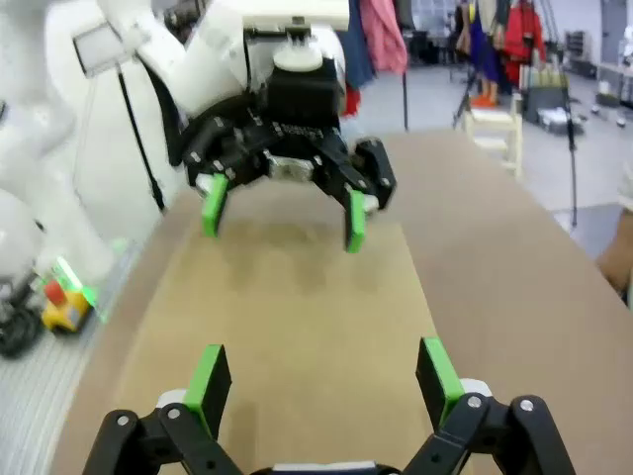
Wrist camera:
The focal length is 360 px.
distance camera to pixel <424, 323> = 0.219 meters.
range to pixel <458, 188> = 0.515 meters.
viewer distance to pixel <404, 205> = 0.496 meters.
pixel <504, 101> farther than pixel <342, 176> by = 3.325 meters.
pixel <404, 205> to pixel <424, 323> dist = 0.302 meters.
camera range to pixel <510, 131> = 2.181 meters.
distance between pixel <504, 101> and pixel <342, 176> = 4.296 meters.
